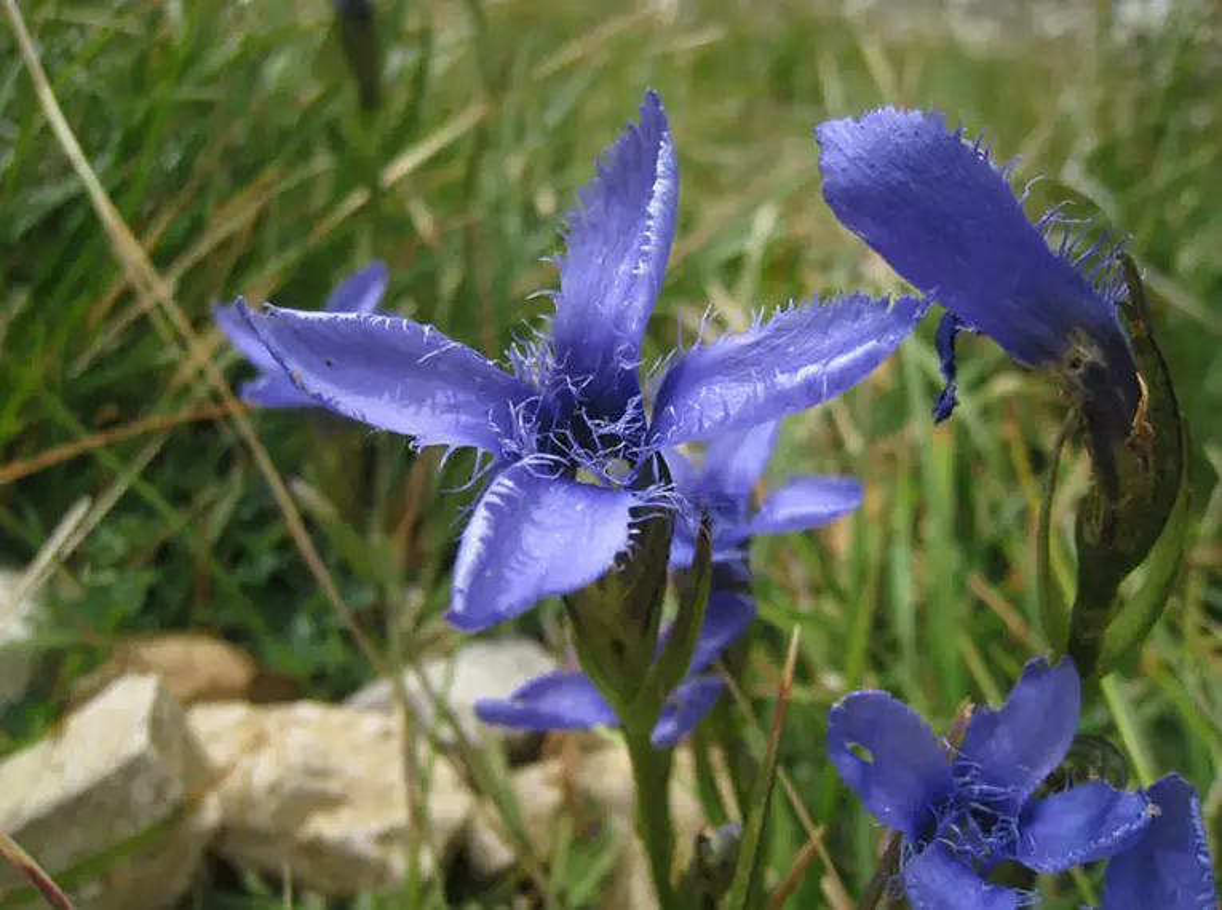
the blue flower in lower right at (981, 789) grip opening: 26 millimeters.
